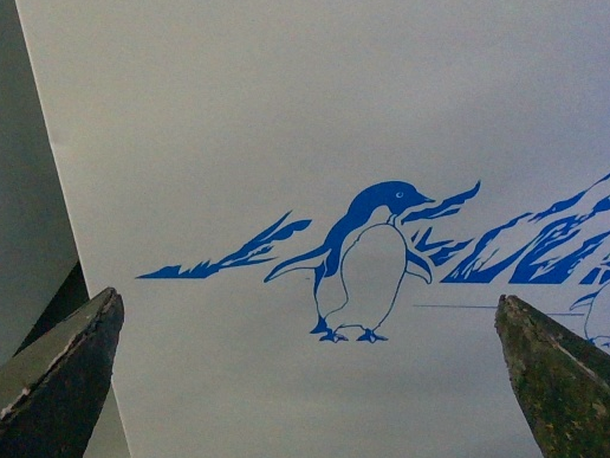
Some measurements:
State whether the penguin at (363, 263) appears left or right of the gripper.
Right

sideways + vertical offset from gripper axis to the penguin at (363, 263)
0.051 m right, 0.106 m down

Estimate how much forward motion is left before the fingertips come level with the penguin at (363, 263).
0.160 m

